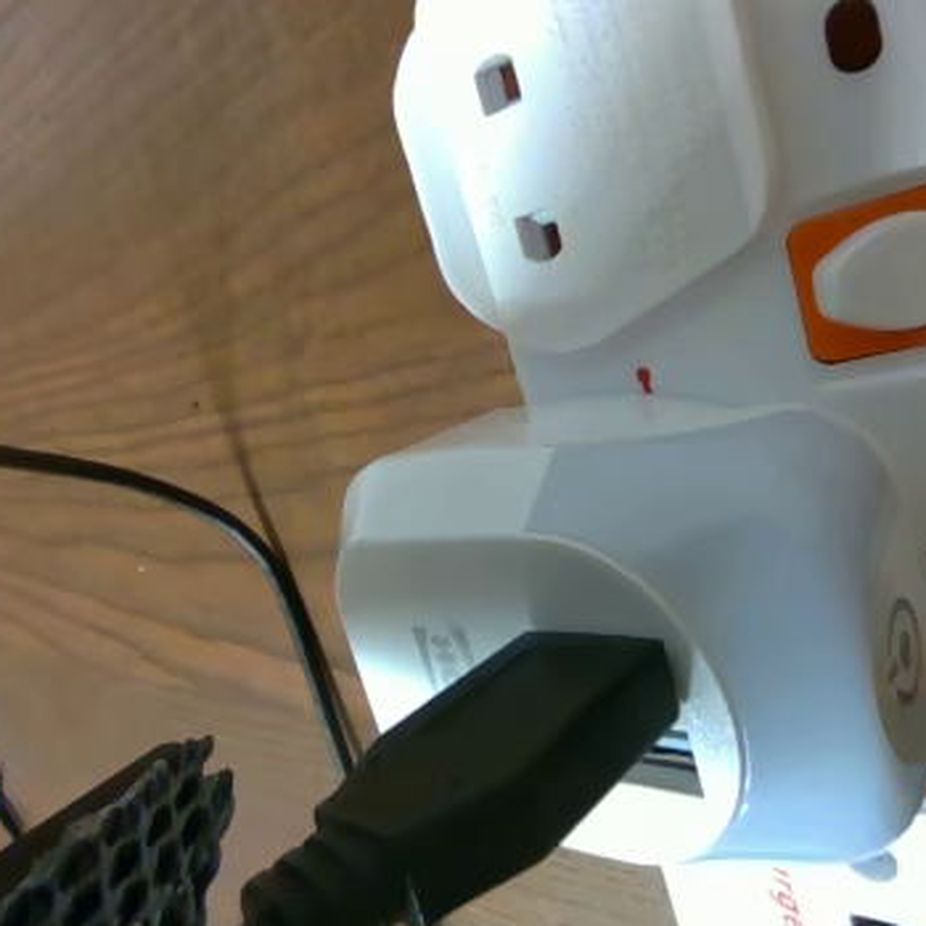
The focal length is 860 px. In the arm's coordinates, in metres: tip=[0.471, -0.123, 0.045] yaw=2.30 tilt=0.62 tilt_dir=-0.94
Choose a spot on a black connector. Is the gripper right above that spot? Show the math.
Black connector: at (480, 781)
Spot straight below the gripper: (758, 583)
Gap right in the picture ≈ 0.013 m (as if seen from straight overhead; perspective puts the point's pixel left of the landing spot)
Gap up in the picture ≈ 0.025 m (as if seen from straight overhead; perspective puts the point's pixel below the landing spot)
Picture right, in the arm's axes = (cos(yaw), sin(yaw)) = (cos(2.30), sin(2.30)) = (-0.666, 0.746)
Picture up, in the arm's axes = (-sin(yaw), cos(yaw)) = (-0.746, -0.666)
Move = gap right × picture right + gap up × picture up = 0.013 × (-0.666, 0.746) + 0.025 × (-0.746, -0.666) = (-0.027, -0.007) m
Goal = tip + move = (0.471, -0.123) + (-0.027, -0.007) = (0.444, -0.130) m
Distance to move = √((-0.027)² + (-0.007)²) = 0.028 m
Lined up (within 0.02 m)? 0.028 ≥ 0.02, so no
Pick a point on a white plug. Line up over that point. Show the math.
White plug: at (578, 115)
Spot straight below the gripper: (758, 583)
Gap right in the picture ≈ -0.015 m
Gap up in the picture ≈ 0.070 m
Picture right, in the arm's axes = (cos(yaw), sin(yaw)) = (cos(2.30), sin(2.30)) = (-0.666, 0.746)
Picture up, in the arm's axes = (-sin(yaw), cos(yaw)) = (-0.746, -0.666)
Move = gap right × picture right + gap up × picture up = -0.015 × (-0.666, 0.746) + 0.070 × (-0.746, -0.666) = (-0.042, -0.058) m
Goal = tip + move = (0.471, -0.123) + (-0.042, -0.058) = (0.429, -0.181) m
Distance to move = √((-0.042)² + (-0.058)²) = 0.072 m
Lined up before moving (within 0.02 m)? 0.072 ≥ 0.02, so no
